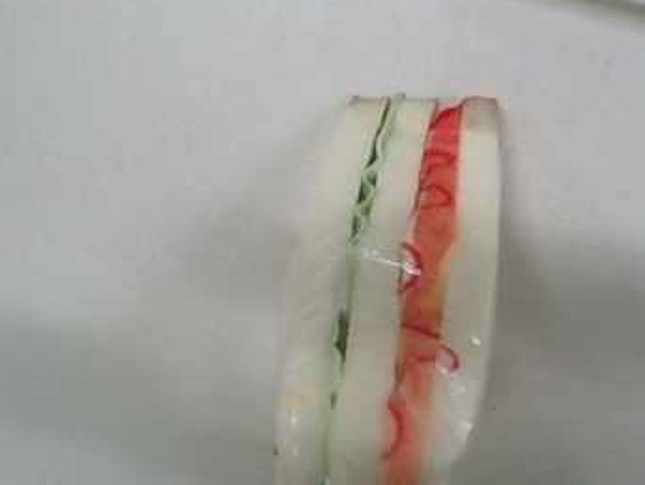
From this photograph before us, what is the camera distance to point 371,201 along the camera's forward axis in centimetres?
20.0

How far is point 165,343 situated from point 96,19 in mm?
105

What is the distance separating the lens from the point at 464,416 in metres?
0.162

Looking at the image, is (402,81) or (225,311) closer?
(402,81)

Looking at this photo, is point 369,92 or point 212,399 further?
point 212,399

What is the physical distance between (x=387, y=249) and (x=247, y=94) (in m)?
0.078

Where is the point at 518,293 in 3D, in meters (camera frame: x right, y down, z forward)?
(0.065, 0.016, 0.232)

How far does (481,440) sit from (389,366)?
94 mm

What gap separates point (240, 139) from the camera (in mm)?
238

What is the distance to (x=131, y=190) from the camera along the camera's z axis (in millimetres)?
247

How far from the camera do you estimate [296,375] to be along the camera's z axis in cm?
17.3

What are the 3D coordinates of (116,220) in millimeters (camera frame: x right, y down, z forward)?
(-66, -7, 250)

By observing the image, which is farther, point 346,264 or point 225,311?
point 225,311

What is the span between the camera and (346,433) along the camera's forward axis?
0.521ft

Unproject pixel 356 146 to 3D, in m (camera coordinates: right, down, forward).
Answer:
(0.010, -0.028, 0.217)

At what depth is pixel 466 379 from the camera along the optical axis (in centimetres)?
16.7

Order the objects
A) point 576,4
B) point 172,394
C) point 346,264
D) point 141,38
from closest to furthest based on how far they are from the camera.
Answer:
point 346,264 → point 576,4 → point 141,38 → point 172,394

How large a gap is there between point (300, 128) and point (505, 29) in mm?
70

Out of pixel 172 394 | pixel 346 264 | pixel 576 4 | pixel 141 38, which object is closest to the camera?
pixel 346 264

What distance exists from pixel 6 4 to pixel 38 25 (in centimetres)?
1.1

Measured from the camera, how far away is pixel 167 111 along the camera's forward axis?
24.0cm

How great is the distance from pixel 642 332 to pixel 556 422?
42 millimetres

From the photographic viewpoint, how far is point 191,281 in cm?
25.0
